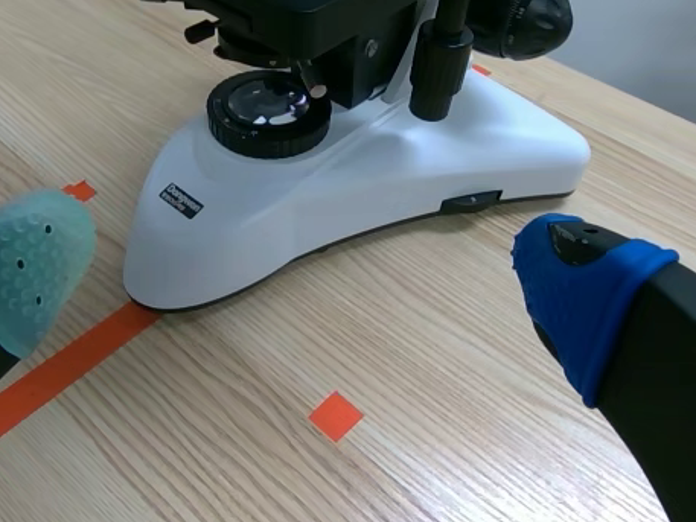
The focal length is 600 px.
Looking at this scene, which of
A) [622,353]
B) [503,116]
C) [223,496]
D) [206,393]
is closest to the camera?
[622,353]

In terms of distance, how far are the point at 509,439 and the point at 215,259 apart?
0.551 feet

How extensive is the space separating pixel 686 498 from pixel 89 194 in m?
0.362

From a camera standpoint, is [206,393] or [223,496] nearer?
[223,496]

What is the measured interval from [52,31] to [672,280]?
1.749 ft

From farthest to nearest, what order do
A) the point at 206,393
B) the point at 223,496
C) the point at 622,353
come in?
1. the point at 206,393
2. the point at 223,496
3. the point at 622,353

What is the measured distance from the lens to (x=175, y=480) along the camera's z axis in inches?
10.49

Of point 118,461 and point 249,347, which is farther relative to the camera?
point 249,347

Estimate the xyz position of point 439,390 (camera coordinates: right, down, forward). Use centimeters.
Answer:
(4.6, 6.5, 30.8)

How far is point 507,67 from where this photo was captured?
20.54 inches

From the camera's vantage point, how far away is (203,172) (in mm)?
300

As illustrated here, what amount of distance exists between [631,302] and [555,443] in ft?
0.751

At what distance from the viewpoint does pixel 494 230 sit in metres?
0.387

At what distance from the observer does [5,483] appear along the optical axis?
0.847ft

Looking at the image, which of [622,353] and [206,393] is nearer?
[622,353]

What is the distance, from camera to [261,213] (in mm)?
292

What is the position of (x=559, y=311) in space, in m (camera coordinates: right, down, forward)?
(0.038, 0.009, 0.107)

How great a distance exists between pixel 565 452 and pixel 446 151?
0.171 m

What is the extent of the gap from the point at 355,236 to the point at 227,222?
100mm

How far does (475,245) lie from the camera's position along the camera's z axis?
14.76 inches

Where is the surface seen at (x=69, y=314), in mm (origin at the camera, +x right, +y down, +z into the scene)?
(-146, 28, 314)

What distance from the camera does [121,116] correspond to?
420 millimetres

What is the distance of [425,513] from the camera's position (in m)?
0.268
